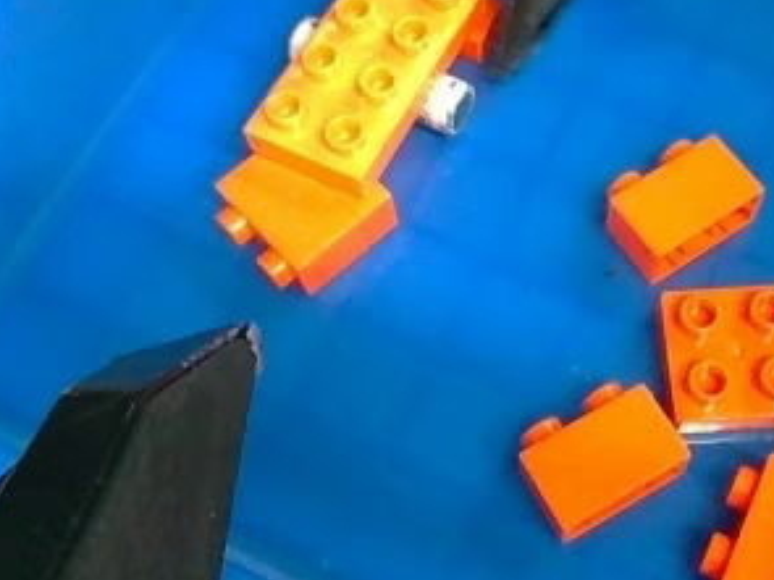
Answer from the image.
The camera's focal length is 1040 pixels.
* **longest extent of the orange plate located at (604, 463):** 1.1 inches
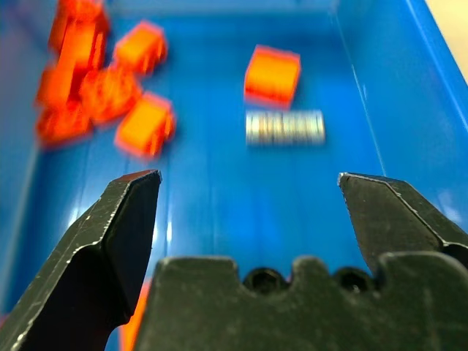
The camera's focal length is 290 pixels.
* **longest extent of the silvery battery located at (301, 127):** 1.8 inches
